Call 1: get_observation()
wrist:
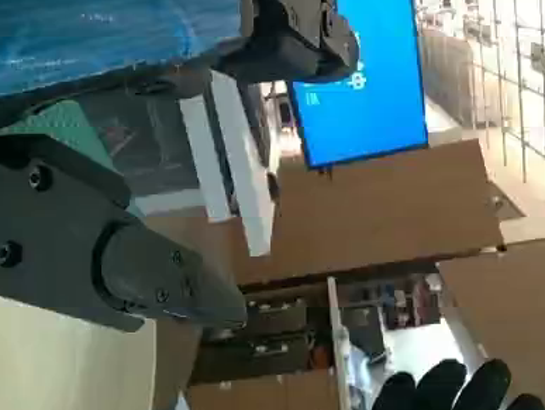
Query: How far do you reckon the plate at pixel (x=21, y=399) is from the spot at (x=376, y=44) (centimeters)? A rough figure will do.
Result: 129 centimeters
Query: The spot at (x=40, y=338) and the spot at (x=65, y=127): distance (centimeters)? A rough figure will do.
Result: 19 centimeters
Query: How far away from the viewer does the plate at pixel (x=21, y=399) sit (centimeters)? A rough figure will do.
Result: 36 centimeters
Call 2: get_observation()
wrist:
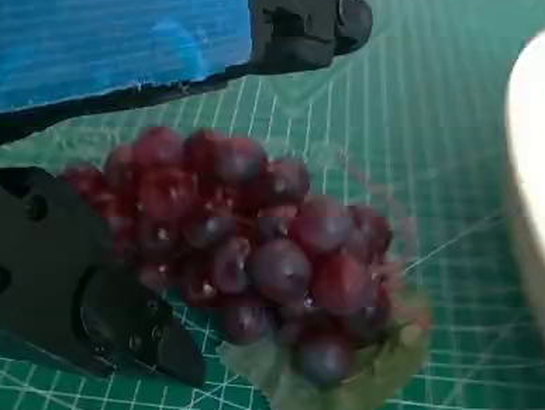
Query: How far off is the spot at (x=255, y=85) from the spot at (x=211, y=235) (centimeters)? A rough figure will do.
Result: 16 centimeters
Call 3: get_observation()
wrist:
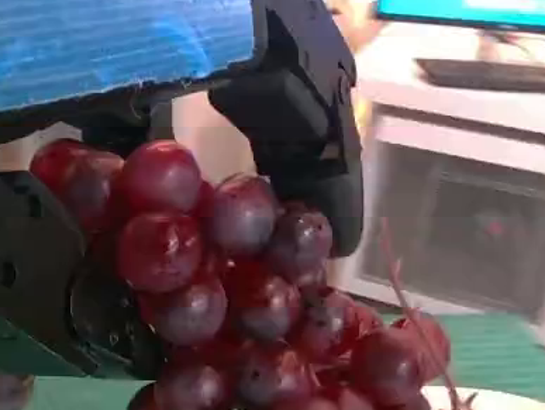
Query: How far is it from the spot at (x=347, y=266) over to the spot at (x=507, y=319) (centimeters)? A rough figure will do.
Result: 115 centimeters
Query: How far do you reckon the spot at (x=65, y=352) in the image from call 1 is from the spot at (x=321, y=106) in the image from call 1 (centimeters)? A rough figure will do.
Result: 122 centimeters
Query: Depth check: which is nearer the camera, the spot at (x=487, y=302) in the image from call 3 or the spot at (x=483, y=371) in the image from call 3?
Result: the spot at (x=483, y=371) in the image from call 3
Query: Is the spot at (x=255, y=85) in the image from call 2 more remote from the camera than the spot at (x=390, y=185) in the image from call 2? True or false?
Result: true
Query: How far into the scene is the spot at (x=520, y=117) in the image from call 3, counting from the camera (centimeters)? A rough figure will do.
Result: 117 centimeters
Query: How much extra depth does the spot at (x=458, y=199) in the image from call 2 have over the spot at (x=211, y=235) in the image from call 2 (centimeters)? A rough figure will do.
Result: 7 centimeters
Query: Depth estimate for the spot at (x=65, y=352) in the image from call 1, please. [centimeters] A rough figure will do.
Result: 42 centimeters
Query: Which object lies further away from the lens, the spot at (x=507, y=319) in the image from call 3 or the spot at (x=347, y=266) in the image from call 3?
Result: the spot at (x=347, y=266) in the image from call 3
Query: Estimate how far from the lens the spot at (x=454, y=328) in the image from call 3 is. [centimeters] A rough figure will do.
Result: 50 centimeters
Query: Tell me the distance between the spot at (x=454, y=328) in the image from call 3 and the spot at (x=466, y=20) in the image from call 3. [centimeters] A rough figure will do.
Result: 94 centimeters
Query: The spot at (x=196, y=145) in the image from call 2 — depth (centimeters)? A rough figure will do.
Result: 20 centimeters
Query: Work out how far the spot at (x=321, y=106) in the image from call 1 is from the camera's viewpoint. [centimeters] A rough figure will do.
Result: 154 centimeters
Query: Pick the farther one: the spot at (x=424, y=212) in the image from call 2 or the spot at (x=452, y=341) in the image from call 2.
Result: the spot at (x=424, y=212) in the image from call 2
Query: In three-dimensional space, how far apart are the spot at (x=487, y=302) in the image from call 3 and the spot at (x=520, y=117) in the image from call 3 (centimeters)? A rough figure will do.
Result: 66 centimeters
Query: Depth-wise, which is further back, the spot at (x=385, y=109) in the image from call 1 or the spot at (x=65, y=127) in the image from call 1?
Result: the spot at (x=385, y=109) in the image from call 1
